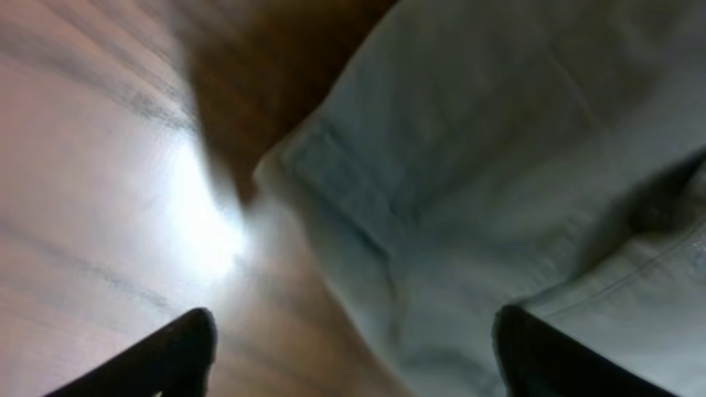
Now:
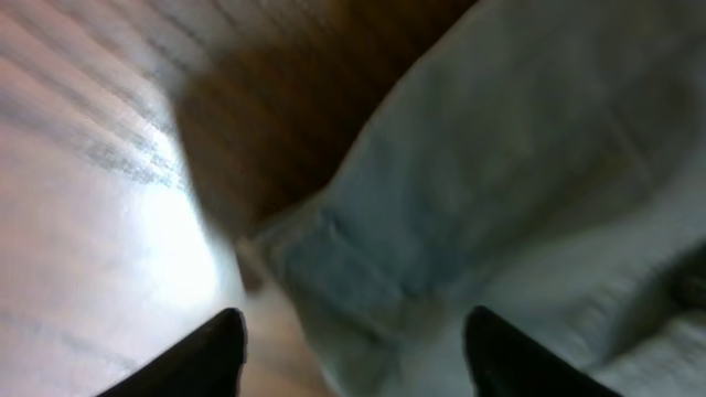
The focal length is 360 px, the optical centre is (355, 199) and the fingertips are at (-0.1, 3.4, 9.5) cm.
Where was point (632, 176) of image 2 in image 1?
[577, 113]
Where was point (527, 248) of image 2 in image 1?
[497, 180]
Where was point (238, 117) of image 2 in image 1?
[251, 70]
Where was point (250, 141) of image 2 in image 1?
[262, 90]
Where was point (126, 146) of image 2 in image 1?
[162, 96]
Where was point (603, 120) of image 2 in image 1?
[548, 60]
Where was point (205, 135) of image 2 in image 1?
[226, 87]
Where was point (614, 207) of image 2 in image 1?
[568, 141]
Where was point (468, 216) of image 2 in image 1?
[441, 144]
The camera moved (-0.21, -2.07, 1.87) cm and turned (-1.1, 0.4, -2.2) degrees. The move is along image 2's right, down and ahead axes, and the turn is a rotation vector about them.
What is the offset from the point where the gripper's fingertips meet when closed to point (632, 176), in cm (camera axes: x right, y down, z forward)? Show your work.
In image 1: (577, 113)
Lens distortion: small
Corrected for the turn = (577, 113) rotated by (1.1, -0.4, 2.2) degrees = (578, 115)
Disparity in y = 115 - 176 = -61 px
Pixels from centre = 115 - 199 = -84 px
Depth = (focal length × move down - pixels from centre × move ahead) / disparity = (360 × (-2.07) - (-84) × 1.87) / (-61) = (-745.2 - (-157.08)) / (-61) = -588.12 / (-61) = 9.6 cm
Right of the camera = (x - centre x) × depth / focal length = (632 - 355) × 9.6 / 360 = 7.4 cm
Down from the camera = (y - centre y) × depth / focal length = (176 - 199) × 9.6 / 360 = -0.6 cm
From the fingertips = (right, down, depth) - fingertips = (7.4, -0.6, 9.6) - (-0.1, 3.4, 9.5) = (7.5, -4.0, 0.1) cm
Would closing now pinch that exact spot? no
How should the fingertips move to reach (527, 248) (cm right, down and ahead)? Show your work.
In image 1: (497, 180)
Lens distortion: small
Corrected for the turn = (497, 180) rotated by (1.1, -0.4, 2.2) degrees = (495, 179)
Disparity in y = 179 - 248 = -69 px
Pixels from centre = 179 - 199 = -20 px
Depth = (focal length × move down - pixels from centre × move ahead) / disparity = (360 × (-2.07) - (-20) × 1.87) / (-69) = (-745.2 - (-37.4)) / (-69) = -707.8 / (-69) = 10.3 cm
Right of the camera = (x - centre x) × depth / focal length = (527 - 355) × 10.3 / 360 = 4.9 cm
Down from the camera = (y - centre y) × depth / focal length = (248 - 199) × 10.3 / 360 = 1.4 cm
From the fingertips = (right, down, depth) - fingertips = (4.9, 1.4, 10.3) - (-0.1, 3.4, 9.5) = (5.0, -2.0, 0.8) cm
Would closing now pinch that exact spot? no
